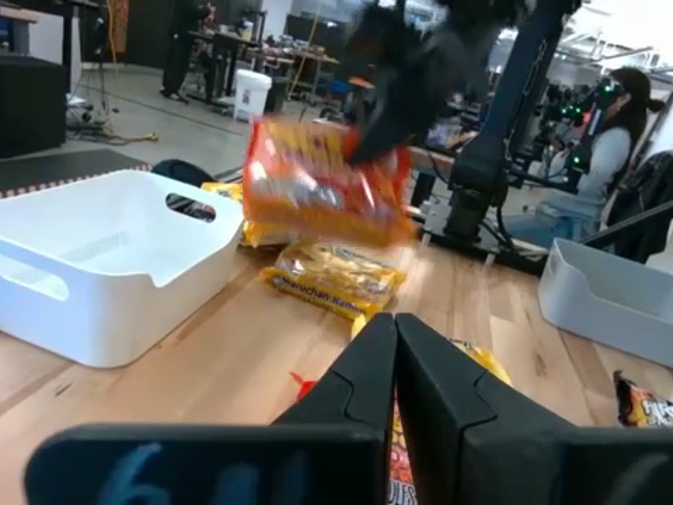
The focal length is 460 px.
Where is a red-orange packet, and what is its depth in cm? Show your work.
Position in the image: (328, 198)
Edges: (244, 168), (403, 194)
Size in the image = √((403 − 244)² + (194 − 168)²) = 161 px
Physical size ≈ 13.1 cm
Depth = focal length × physical size ÷ size in the image = 460 × 13.1 ÷ 161 = 37.4 cm
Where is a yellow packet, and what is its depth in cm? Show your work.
Position in the image: (324, 274)
Edges: (281, 255), (389, 300)
Size in the image = √((389 − 281)² + (300 − 255)²) = 117 px
Physical size ≈ 13.2 cm
Depth = focal length × physical size ÷ size in the image = 460 × 13.2 ÷ 117 = 51.9 cm
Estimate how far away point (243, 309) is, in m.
0.431
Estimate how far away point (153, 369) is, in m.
0.329
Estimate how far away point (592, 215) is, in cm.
180.4
